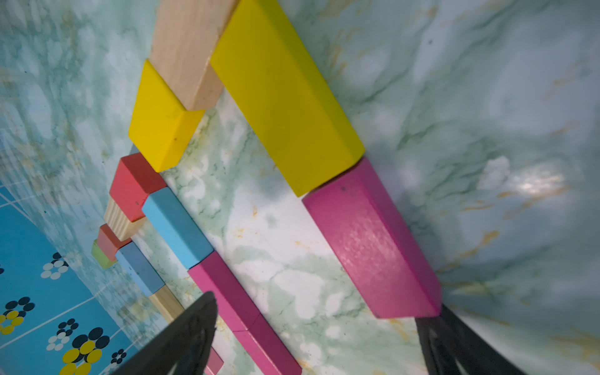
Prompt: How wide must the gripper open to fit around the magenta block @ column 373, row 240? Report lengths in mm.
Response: 30 millimetres

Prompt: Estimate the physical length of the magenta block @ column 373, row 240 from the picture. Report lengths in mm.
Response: 59 millimetres

